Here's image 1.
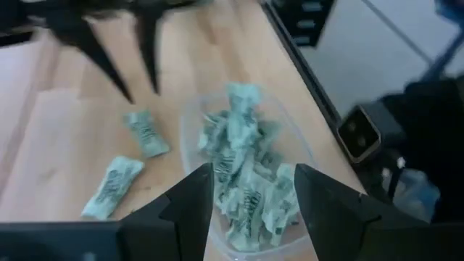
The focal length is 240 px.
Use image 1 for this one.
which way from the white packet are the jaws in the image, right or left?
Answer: right
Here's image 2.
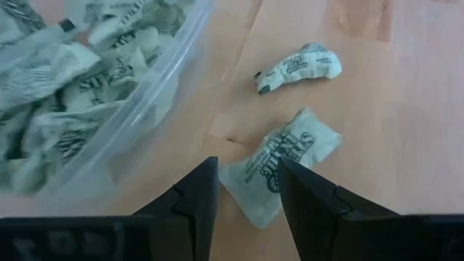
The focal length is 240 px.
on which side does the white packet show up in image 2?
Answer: right
